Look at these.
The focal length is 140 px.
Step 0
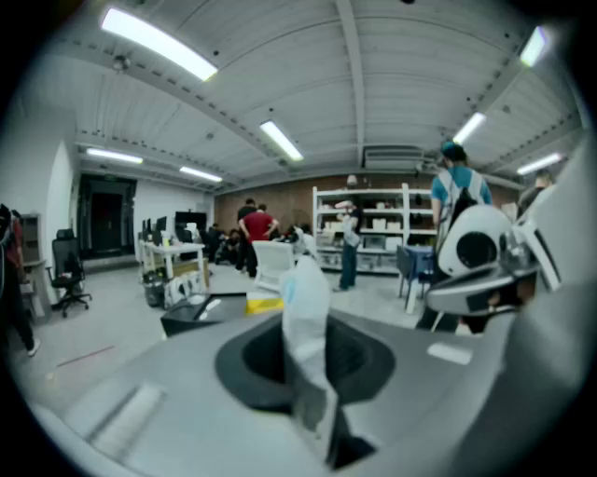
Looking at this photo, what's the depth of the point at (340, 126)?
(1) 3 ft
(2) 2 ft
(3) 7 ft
(3)
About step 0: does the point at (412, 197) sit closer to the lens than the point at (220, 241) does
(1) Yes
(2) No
(1)
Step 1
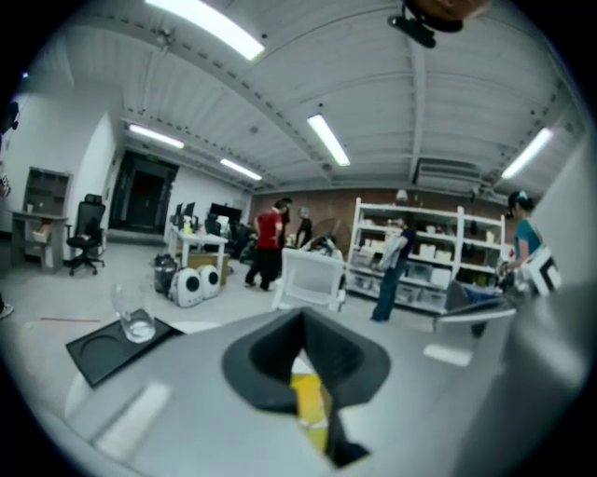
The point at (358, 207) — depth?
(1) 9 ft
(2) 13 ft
(1)
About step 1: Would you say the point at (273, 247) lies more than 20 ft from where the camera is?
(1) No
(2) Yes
(1)
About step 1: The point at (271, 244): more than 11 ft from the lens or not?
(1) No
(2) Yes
(1)
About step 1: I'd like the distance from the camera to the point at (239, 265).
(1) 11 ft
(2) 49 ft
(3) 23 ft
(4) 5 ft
(1)
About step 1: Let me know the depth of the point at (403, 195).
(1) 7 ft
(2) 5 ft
(1)
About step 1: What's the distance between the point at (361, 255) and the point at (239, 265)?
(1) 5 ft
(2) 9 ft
(2)
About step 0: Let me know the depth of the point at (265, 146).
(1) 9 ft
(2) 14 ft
(1)
